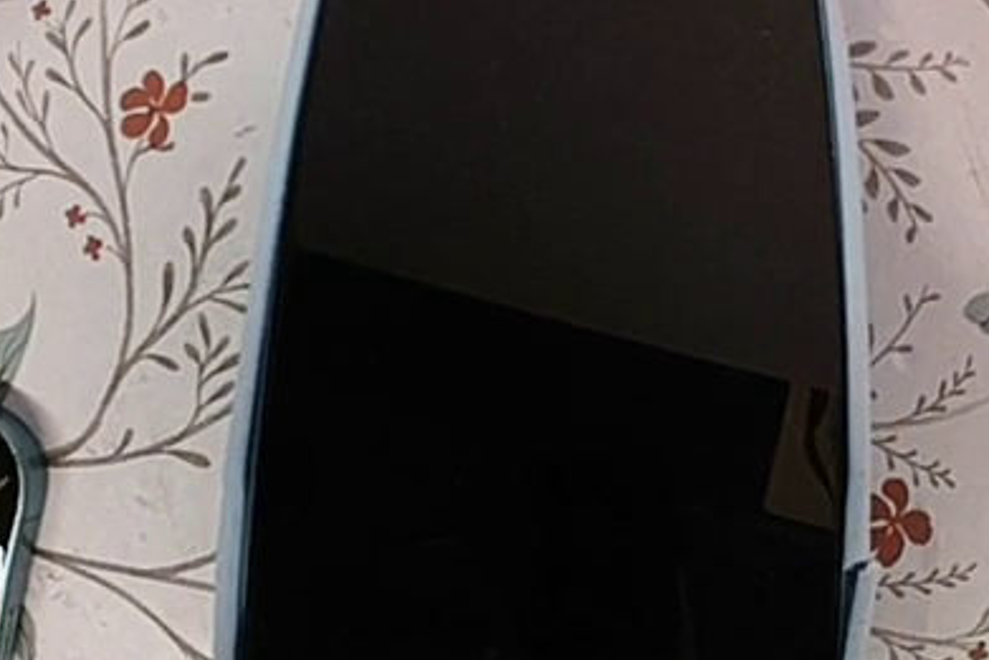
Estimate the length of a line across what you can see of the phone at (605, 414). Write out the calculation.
Physical size: about 7.4 cm
Endpoints: (239, 414), (863, 414)
Apparent size = 863 - 239 = 624 px
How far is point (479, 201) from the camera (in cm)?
10.5
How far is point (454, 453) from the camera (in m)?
0.10
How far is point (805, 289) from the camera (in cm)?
9.8
